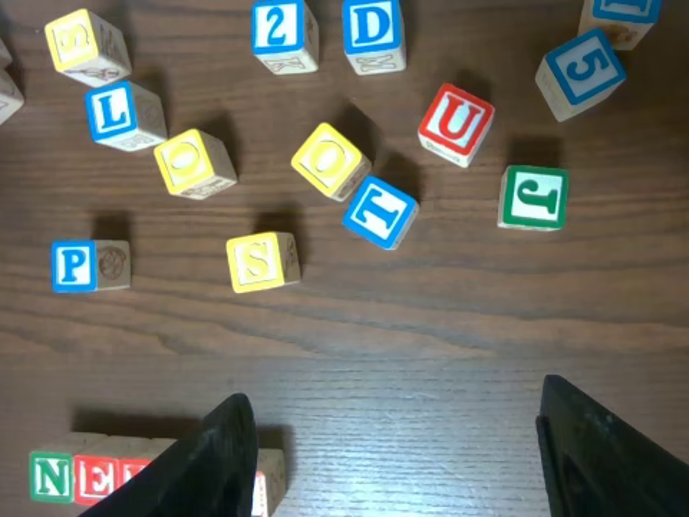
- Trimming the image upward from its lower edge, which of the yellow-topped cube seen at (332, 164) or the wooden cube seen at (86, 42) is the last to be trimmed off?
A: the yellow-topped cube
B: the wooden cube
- B
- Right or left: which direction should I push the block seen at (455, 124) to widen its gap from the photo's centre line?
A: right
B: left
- A
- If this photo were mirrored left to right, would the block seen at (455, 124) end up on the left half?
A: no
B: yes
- B
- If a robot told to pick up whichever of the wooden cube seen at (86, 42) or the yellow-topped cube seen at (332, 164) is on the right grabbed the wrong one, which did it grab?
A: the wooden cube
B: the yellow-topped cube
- A
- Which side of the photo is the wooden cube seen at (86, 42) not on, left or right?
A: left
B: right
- B
